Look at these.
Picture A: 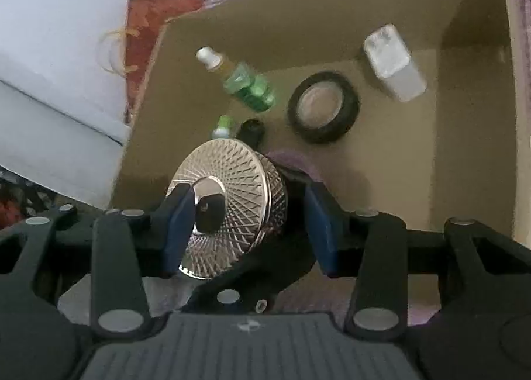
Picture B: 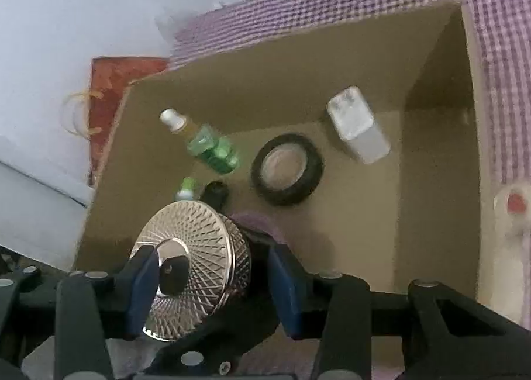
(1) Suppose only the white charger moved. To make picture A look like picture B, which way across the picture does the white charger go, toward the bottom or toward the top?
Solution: Toward the bottom.
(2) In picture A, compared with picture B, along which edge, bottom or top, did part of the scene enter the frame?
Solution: Bottom.
